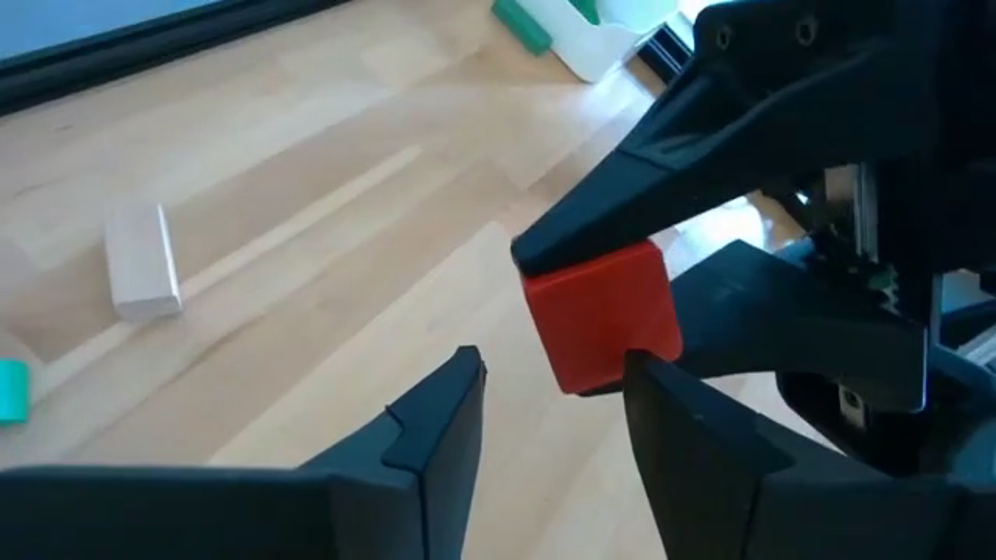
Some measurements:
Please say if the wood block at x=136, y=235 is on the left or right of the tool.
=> left
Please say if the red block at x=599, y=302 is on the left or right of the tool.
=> right
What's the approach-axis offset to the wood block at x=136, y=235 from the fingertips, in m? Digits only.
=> 0.180
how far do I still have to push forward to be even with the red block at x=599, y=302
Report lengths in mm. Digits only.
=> 6
